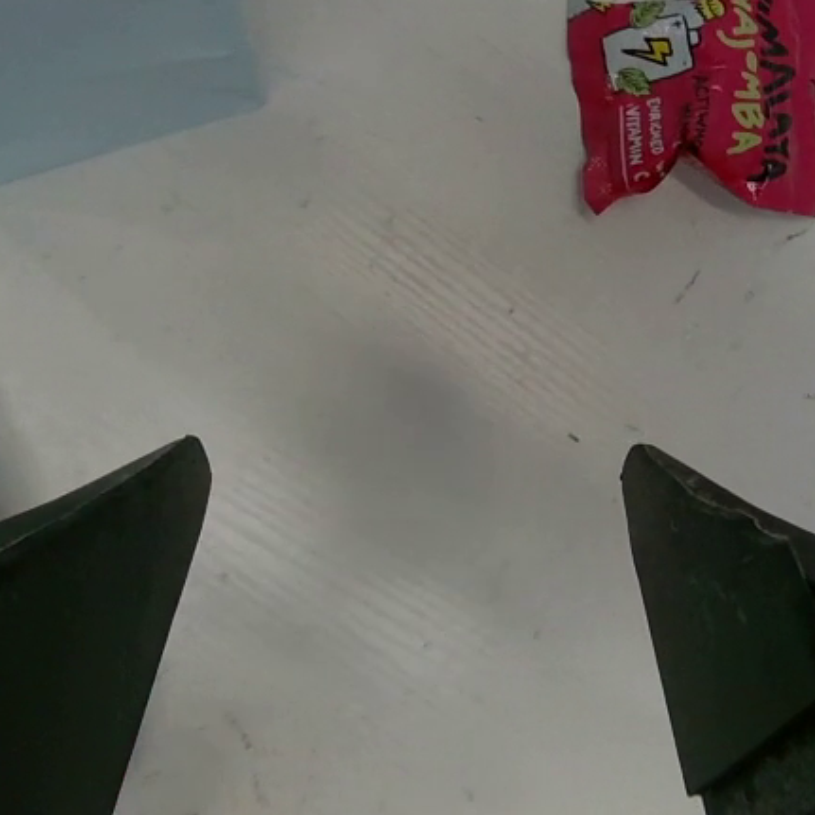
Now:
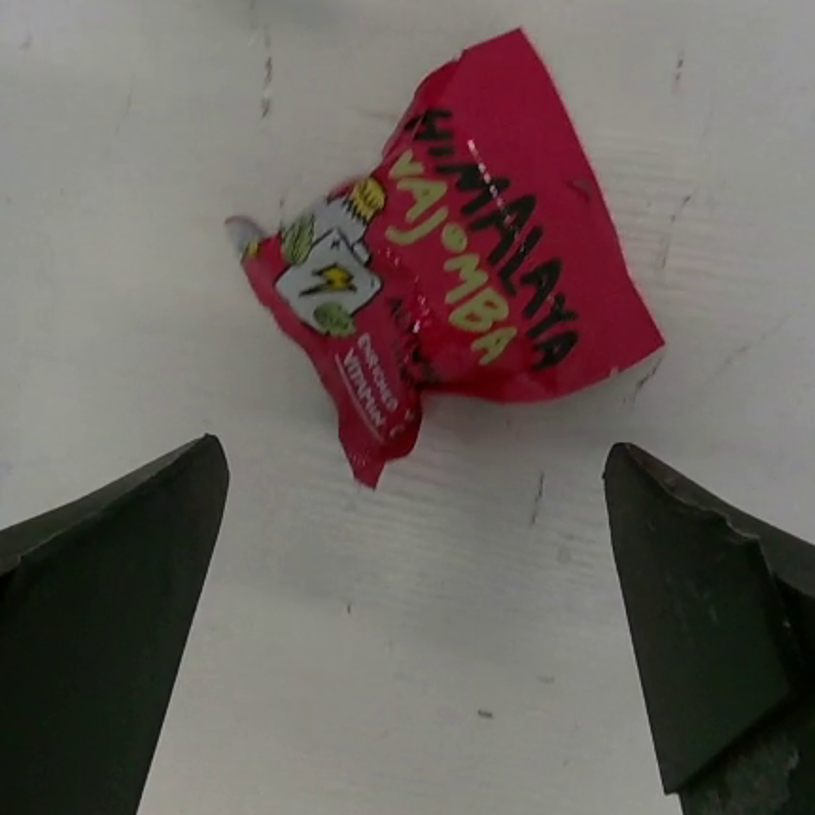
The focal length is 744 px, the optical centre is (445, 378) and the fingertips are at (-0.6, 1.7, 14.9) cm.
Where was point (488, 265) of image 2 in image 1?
[762, 91]
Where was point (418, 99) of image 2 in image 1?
out of view
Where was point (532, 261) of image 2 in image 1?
[780, 108]
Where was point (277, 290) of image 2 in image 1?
[602, 42]
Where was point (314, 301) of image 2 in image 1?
[626, 62]
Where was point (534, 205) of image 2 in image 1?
[793, 76]
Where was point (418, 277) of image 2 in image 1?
[723, 70]
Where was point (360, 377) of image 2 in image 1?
[635, 126]
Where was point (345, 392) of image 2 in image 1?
[615, 133]
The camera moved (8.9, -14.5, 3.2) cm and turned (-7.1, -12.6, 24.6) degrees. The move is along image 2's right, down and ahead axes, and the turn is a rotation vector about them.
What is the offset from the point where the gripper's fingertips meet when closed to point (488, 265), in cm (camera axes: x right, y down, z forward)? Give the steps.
In image 1: (762, 91)
Lens distortion: small
Corrected for the turn = (762, 91) rotated by (7.1, 12.6, -24.6) degrees = (798, -227)
Parallax in y = -227 - 265 = -492 px
Pixels from centre = -227 - 378 = -605 px
Depth = (focal length · move down - pixels from centre · move ahead) / parallax = (744 · (-14.5) - (-605) · 3.2) / (-492) = (-10788 - (-1936)) / (-492) = -8852 / (-492) = 18.0 cm
Right of the camera = (x - centre x) · depth / focal length = (488 - 445) · 18.0 / 744 = 1.0 cm
Down from the camera = (y - centre y) · depth / focal length = (265 - 378) · 18.0 / 744 = -2.7 cm
From the fingertips = (right, down, depth) - fingertips = (1.0, -2.7, 18.0) - (-0.6, 1.7, 14.9) = (1.6, -4.4, 3.1) cm
Is that point where the fingertips would close? no
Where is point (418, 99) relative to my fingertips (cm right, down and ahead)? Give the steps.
In image 1: out of view, so can't triangulate
Estimated depth ≈ 17.9 cm
Right of the camera = (x - centre x) · depth / focal length = (418 - 445) · 17.9 / 744 = -0.6 cm
Down from the camera = (y - centre y) · depth / focal length = (99 - 378) · 17.9 / 744 = -6.7 cm
From the fingertips = (right, down, depth) - fingertips = (-0.6, -6.7, 17.9) - (-0.6, 1.7, 14.9) = (0.0, -8.4, 3.0) cm
Is that point where the fingertips would close? no
